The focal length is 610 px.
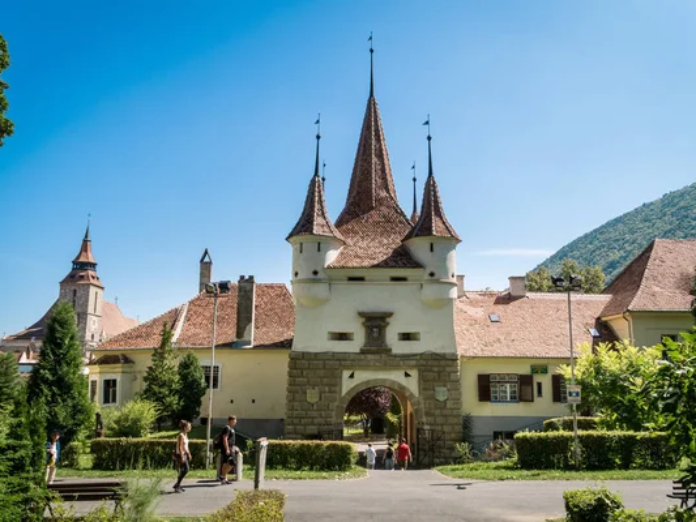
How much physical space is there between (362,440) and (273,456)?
23.1 metres

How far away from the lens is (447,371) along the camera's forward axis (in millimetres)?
29053

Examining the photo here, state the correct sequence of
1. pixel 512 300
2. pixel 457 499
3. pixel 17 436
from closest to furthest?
1. pixel 17 436
2. pixel 457 499
3. pixel 512 300

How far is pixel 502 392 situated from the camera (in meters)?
31.8

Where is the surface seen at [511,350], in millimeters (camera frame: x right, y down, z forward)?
(8664, 4745, 32271)

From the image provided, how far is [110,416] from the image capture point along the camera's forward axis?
92.0ft

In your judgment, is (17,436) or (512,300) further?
(512,300)

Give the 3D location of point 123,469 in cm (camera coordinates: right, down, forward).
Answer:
(-854, 792, 2338)

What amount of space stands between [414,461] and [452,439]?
2193 mm

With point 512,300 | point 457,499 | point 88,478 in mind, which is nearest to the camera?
point 457,499

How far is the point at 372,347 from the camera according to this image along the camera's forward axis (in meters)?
29.2

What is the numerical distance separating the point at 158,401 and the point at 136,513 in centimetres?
2190

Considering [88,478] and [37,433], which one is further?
[88,478]

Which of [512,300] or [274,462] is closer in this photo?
[274,462]

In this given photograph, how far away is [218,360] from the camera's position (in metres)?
34.2

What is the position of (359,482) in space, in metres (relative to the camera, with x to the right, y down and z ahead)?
(0.39, 7.29, 20.11)

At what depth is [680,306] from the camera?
1249 inches

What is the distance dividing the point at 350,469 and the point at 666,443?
16269mm

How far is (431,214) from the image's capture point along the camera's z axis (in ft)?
100

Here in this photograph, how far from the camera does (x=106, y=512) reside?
9.56 m

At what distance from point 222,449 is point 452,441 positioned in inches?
532

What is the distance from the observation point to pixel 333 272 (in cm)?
2983

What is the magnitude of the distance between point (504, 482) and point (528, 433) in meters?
3.75
